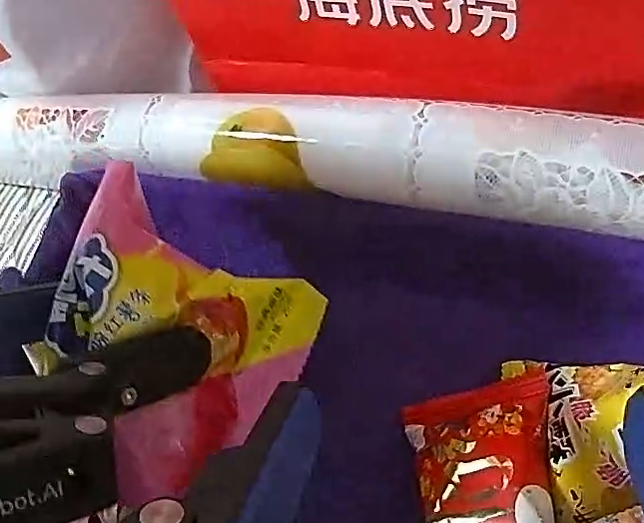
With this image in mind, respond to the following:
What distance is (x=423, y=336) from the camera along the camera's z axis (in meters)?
0.233

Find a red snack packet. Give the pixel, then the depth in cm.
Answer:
[485, 483], 17.1 cm

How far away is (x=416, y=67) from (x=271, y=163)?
0.235 feet

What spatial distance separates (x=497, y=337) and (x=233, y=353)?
0.098 metres

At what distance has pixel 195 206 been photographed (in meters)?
0.266

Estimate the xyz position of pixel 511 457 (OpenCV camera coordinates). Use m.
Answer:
(0.055, 0.060, 0.174)

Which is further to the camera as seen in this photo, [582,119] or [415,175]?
[415,175]

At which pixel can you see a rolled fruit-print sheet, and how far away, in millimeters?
(560, 179), 194 millimeters

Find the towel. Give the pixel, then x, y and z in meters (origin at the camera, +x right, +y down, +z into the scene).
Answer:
[510,298], at (0.070, 0.014, 0.222)

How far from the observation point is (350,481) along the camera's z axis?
0.213 meters

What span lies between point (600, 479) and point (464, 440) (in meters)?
0.045

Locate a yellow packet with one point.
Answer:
(610, 438)

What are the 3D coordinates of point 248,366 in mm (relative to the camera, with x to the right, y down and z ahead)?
(-25, 34, 198)

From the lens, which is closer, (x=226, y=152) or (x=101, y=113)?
(x=226, y=152)

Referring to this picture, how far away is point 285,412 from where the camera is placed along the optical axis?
4.12 inches

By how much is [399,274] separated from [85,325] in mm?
124

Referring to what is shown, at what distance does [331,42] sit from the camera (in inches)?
9.87

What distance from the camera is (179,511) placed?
8.3 centimetres

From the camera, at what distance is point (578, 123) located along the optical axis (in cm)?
19.3

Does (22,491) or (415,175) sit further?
(415,175)

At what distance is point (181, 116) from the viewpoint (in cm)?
25.1
